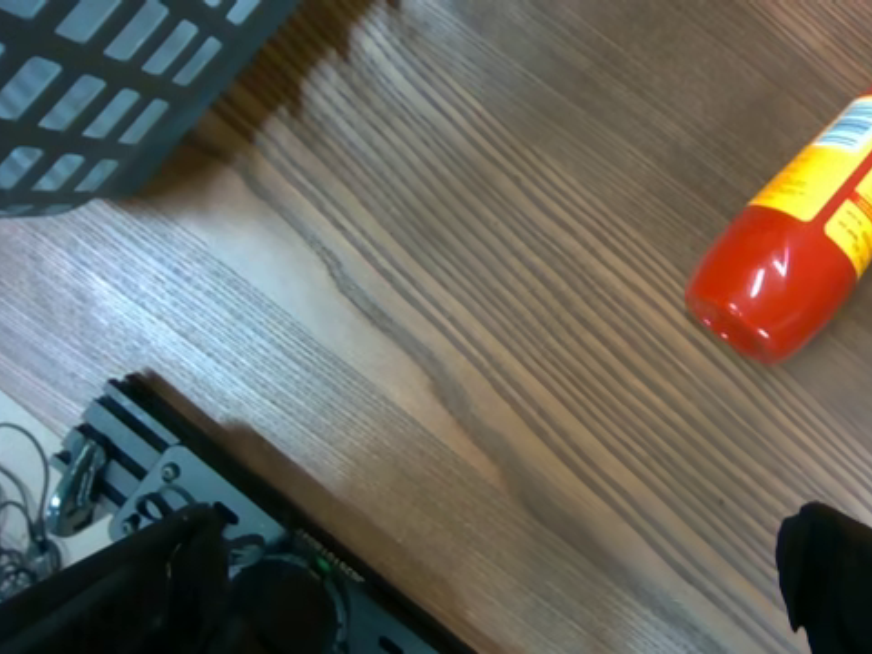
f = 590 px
[request] Determine the left-right offset of the bottle near x=783, y=266 from the fingertips. [cm] Roughly is fine.
[reply] right by 12 centimeters
[request] Along the direction of approach, how far does the bottle near x=783, y=266 lie ahead of the tips, in cm? Roughly is fine.
[reply] ~17 centimeters
